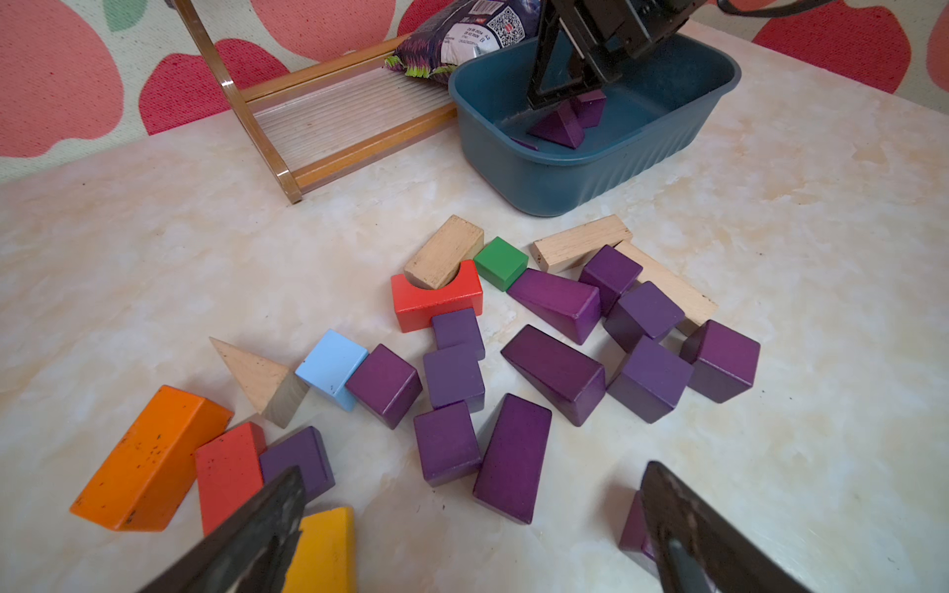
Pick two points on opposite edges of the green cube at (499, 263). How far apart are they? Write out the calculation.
Real span ≈ 3.4 cm
Edges: (481, 250), (519, 277)
Span in pixels = √((519 − 481)² + (277 − 250)²) = 47 px
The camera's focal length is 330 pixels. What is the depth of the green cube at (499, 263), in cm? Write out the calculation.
Depth = focal length × real span ÷ span in pixels = 330 × 3.4 ÷ 47 = 23.9 cm
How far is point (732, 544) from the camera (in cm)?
6.4
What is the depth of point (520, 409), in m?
0.192
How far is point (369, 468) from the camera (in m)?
0.187
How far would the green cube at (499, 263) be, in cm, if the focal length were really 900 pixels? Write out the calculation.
Depth = focal length × real span ÷ span in pixels = 900 × 3.4 ÷ 47 = 65.1 cm
